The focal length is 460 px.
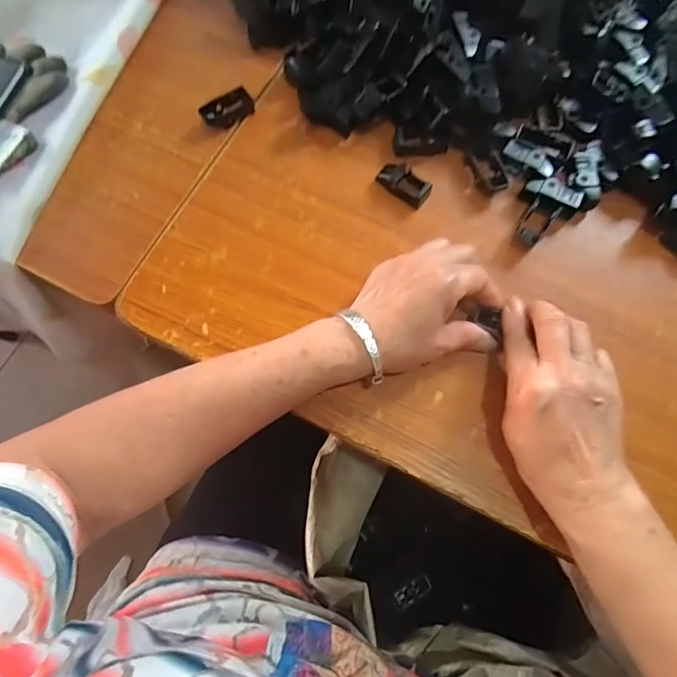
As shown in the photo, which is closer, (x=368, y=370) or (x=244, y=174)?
(x=368, y=370)

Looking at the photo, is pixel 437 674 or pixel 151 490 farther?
pixel 437 674

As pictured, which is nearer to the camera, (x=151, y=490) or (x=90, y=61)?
(x=151, y=490)

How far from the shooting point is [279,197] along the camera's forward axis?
1.383 ft

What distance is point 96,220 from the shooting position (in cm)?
41.9

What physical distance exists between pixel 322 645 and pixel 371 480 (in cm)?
16.4

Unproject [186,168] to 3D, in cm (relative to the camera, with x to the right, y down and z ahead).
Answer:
(-14.1, -15.9, 42.9)

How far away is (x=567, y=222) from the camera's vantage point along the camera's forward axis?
1.338 feet

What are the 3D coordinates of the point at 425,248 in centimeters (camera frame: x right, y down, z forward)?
(6.9, -7.1, 36.2)

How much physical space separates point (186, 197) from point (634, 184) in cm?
40.1

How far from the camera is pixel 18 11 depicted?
470mm

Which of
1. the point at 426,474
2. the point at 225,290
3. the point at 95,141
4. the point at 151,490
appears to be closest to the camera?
the point at 151,490

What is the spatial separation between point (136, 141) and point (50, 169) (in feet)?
0.271

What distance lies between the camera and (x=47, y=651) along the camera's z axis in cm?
22.0

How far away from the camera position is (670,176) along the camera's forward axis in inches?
15.17

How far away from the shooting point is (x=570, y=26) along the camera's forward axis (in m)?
0.407

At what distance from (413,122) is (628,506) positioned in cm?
35.0

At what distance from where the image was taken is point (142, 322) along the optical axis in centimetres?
39.0

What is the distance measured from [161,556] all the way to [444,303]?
1.130 feet

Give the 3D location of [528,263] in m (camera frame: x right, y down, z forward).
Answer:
(0.165, -0.066, 0.399)

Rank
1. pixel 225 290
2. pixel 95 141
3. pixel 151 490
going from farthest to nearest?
1. pixel 95 141
2. pixel 225 290
3. pixel 151 490

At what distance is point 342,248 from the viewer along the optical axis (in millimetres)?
405
